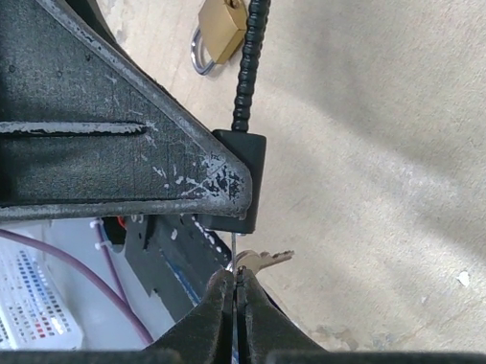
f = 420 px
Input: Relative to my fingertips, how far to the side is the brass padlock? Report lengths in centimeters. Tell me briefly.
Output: Best guess: 0.9 cm to the left.
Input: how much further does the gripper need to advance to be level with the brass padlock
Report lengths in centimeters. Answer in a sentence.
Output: That'd be 16.5 cm.
